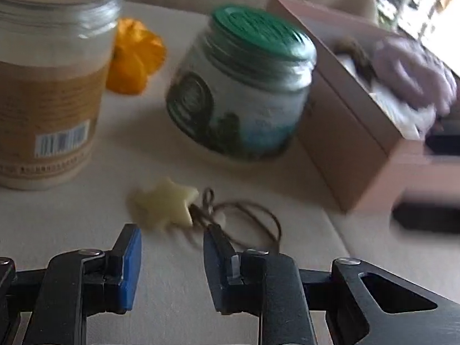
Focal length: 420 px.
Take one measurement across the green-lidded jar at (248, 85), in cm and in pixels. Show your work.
Physical size ≈ 7.6 cm
Edge pixels: (184, 58), (303, 108)
Apparent size = √((303 − 184)² + (108 − 58)²) = 129 px
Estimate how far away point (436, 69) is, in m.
0.32
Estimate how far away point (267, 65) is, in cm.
21.5
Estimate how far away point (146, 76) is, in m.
0.29
